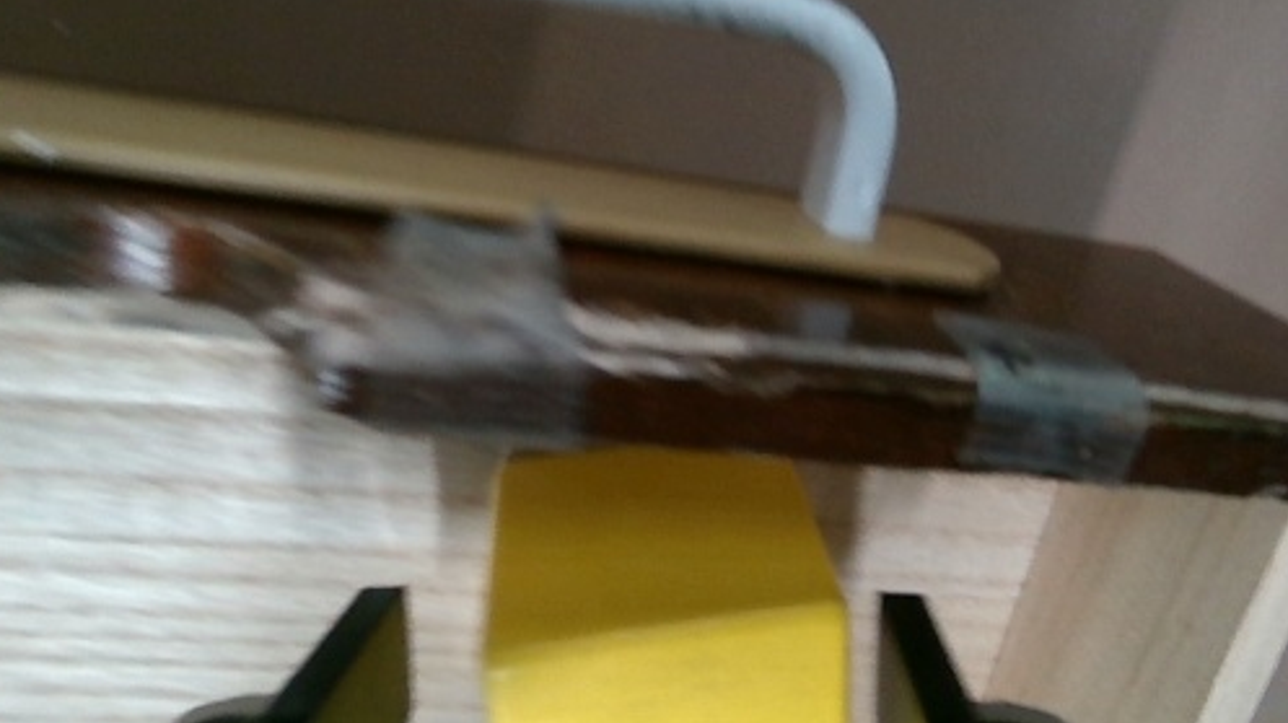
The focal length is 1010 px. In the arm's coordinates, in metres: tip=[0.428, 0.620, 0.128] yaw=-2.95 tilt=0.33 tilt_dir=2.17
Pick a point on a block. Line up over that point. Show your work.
Block: pixel (659, 669)
Going straight down, the gripper lands at: (650, 636)
Error right in the picture ≈ 0.000 m
Error up in the picture ≈ 0.015 m, ignoring height (the point only appears below the landing spot because of the viewpoint)
Picture right, in the arm's axes = (cos(yaw), sin(yaw)) = (cos(-2.95), sin(-2.95)) = (-0.982, -0.190)
Picture up, in the arm's axes = (-sin(yaw), cos(yaw)) = (0.190, -0.982)
Move = error right × picture right + error up × picture up = 0.000 × (-0.982, -0.190) + 0.015 × (0.190, -0.982) = (0.003, -0.015) m
Goal = tip + move = (0.428, 0.620) + (0.003, -0.015) = (0.431, 0.605) m
Distance to move = √(0.003² + (-0.015)²) = 0.015 m
Lined up already (within 0.02 m)? 0.015 < 0.02, so yes
